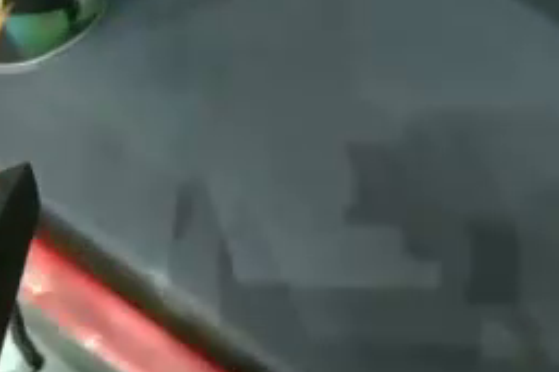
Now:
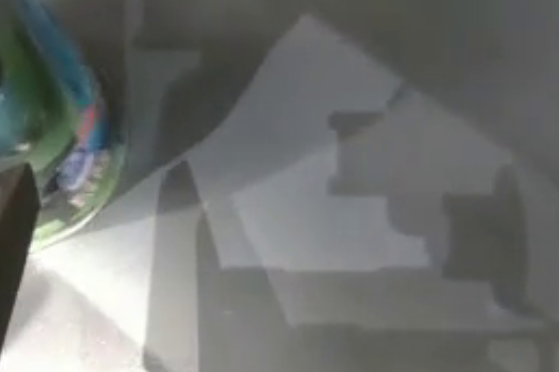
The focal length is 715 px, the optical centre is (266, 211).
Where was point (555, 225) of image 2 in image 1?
[456, 14]
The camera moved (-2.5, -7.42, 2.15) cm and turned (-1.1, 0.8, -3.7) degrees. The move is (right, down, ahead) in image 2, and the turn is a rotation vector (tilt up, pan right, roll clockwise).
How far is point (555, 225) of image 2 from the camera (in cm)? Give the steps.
Same point in image 1: (456, 14)
Lens distortion: small
With the camera's turn undone = (456, 14) rotated by (1.1, -0.8, 3.7) degrees = (459, 12)
Parallax in y = 12 - 225 = -213 px
Pixels from centre = 12 - 211 = -199 px
Depth = (focal length * move down - pixels from centre * move ahead) / parallax = (715 * (-7.42) - (-199) * 2.15) / (-213) = (-5305.3 - (-427.85)) / (-213) = -4877.45 / (-213) = 22.9 cm
